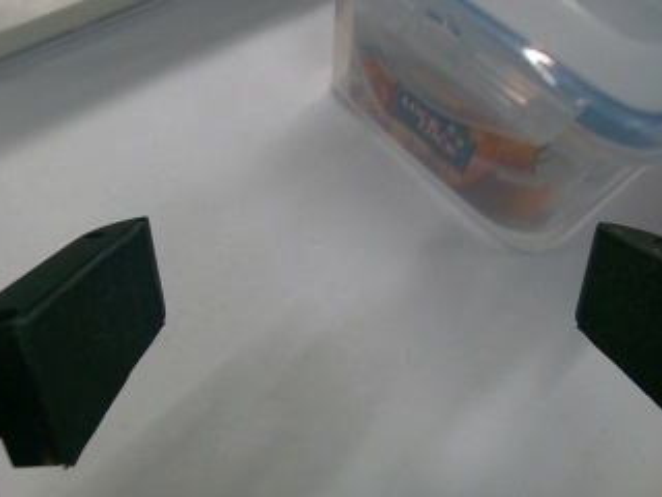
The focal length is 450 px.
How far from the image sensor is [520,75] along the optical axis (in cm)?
10.9

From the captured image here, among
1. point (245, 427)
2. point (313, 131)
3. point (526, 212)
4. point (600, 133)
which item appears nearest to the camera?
point (600, 133)

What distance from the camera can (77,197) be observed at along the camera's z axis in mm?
158

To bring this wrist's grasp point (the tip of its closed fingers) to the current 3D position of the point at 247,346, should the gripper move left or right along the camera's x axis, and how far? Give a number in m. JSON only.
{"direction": "left", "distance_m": 0.037}

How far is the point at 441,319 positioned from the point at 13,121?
175 millimetres

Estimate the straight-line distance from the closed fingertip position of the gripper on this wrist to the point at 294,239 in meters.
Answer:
0.051

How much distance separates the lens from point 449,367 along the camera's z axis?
0.136 metres

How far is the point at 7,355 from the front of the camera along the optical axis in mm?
58

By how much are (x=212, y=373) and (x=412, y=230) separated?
0.269 feet

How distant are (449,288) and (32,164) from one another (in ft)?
0.509

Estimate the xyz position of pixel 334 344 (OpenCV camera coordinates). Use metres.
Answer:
(0.001, 0.029, 0.137)

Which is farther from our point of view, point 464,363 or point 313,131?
point 313,131

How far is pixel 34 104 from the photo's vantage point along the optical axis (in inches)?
7.01

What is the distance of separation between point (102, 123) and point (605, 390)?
0.200m

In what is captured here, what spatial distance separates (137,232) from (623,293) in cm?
9.1

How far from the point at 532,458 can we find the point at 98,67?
216 mm

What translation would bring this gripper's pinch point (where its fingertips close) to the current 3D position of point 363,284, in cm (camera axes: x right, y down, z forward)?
(-0.1, 1.0, 3.7)

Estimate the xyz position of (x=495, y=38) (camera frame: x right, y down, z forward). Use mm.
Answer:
(40, -52, 109)

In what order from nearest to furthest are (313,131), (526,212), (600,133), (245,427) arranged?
(600,133) < (245,427) < (526,212) < (313,131)

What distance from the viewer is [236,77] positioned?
19.4 cm

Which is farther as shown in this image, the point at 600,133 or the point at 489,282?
the point at 489,282

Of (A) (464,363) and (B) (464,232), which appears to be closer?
(A) (464,363)

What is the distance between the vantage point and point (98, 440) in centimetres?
12.1

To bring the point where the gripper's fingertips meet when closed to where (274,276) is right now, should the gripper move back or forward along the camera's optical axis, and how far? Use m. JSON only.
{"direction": "forward", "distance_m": 0.036}

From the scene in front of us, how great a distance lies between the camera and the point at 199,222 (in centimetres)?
15.6

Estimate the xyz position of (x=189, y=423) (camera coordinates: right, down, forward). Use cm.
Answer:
(-3.9, 4.8, 12.4)

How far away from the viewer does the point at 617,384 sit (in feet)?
0.446
